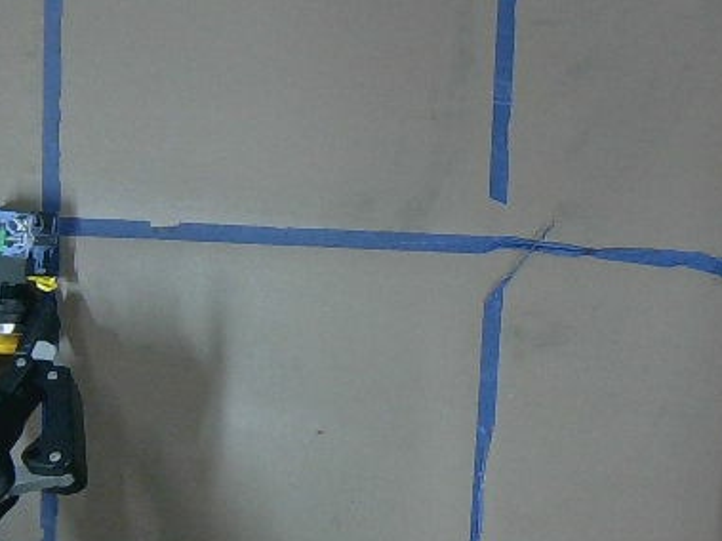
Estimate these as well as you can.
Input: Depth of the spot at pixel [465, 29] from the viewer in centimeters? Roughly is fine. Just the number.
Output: 47
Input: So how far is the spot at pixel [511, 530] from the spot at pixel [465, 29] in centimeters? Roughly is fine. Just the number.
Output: 28
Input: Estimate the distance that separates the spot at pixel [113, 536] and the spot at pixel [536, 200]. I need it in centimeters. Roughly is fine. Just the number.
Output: 30
